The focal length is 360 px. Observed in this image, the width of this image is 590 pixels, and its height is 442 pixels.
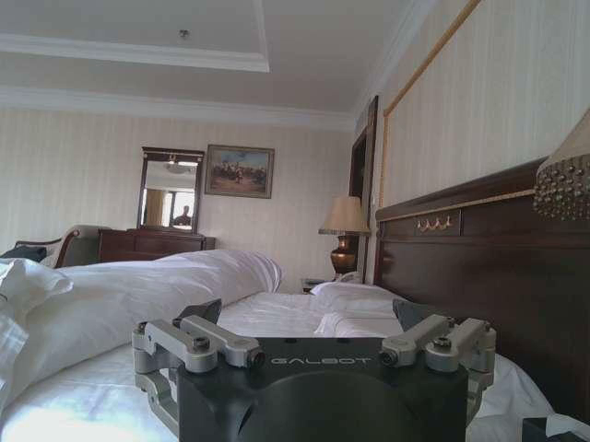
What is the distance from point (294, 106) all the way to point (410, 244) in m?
2.857

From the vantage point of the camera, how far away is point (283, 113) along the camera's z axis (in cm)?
439.0

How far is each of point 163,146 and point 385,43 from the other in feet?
9.232

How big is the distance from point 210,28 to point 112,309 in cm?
268.0

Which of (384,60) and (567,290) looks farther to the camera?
(384,60)

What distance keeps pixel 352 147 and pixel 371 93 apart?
984 mm

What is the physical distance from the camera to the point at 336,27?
263.3 cm

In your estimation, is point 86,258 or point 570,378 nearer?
point 570,378

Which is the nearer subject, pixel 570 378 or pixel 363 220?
pixel 570 378

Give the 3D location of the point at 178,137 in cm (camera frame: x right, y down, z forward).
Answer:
(-136.7, -104.0, 437.2)

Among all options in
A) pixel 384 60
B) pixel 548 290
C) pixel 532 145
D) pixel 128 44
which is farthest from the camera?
pixel 128 44

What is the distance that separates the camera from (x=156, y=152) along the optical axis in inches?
168.20

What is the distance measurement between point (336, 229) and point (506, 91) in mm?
1827

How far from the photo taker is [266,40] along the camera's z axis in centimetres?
288.7

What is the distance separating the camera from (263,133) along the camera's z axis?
4.381 m

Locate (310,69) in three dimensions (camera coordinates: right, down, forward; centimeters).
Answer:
(17.7, -142.2, 332.3)

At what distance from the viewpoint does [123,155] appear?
14.295 ft

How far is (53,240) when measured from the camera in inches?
168.52

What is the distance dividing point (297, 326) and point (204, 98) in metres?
3.443

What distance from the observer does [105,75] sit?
12.337ft

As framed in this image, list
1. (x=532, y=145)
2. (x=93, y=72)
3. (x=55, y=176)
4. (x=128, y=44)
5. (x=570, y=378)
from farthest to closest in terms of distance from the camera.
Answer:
1. (x=55, y=176)
2. (x=93, y=72)
3. (x=128, y=44)
4. (x=532, y=145)
5. (x=570, y=378)

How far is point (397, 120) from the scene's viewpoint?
8.172ft

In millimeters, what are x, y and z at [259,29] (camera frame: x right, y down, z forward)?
(-258, -1593, 2938)
